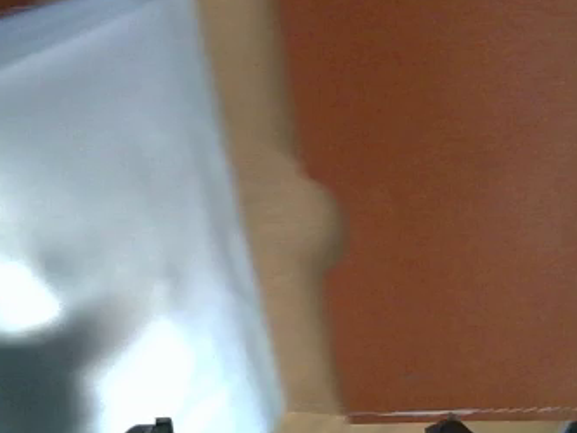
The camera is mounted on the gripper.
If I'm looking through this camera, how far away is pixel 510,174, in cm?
11.4 cm
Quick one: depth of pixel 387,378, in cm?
14.2 cm
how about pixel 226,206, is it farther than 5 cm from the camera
yes
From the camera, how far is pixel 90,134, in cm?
9.7 cm
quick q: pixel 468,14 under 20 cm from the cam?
yes
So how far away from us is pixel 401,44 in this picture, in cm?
10.7 cm
